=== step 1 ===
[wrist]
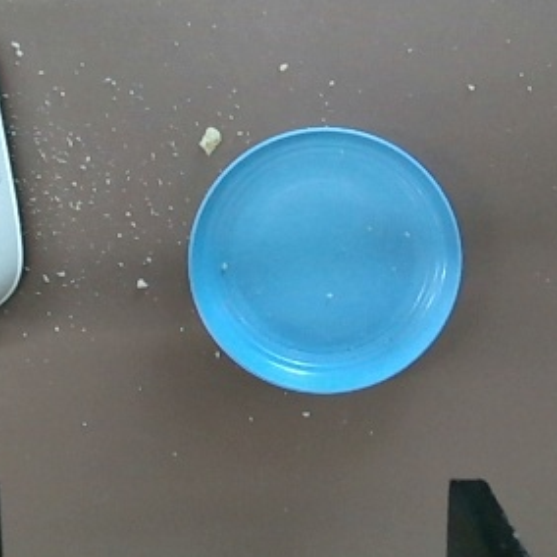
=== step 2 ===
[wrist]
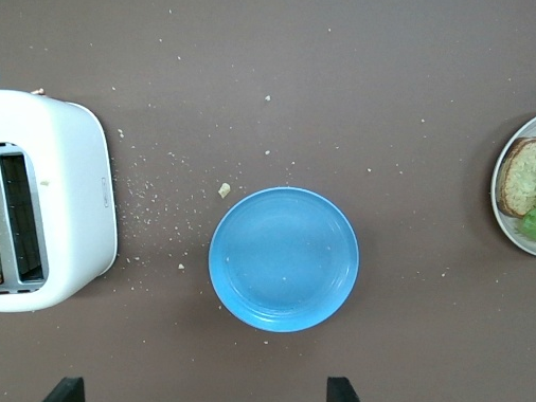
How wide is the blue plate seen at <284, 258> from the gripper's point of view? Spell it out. twenty centimetres
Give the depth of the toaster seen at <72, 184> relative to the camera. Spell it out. forty-one centimetres
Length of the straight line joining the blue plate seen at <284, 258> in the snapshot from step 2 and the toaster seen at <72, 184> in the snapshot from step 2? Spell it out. twenty-nine centimetres
